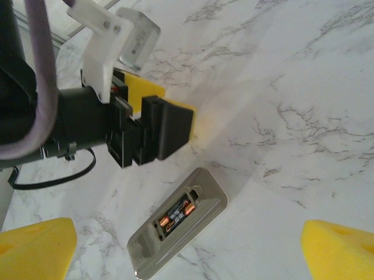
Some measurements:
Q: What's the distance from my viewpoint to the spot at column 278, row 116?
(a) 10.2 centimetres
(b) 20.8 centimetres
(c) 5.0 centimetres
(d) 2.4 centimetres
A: b
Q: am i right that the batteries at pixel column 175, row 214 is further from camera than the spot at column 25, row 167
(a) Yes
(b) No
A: b
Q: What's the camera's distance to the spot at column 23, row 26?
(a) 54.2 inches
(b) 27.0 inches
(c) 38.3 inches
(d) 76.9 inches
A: b
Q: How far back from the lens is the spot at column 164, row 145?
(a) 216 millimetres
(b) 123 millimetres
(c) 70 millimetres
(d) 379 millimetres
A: a
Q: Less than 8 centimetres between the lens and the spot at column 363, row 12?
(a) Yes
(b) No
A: b
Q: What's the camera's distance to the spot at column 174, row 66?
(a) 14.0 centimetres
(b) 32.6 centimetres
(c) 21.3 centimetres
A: b
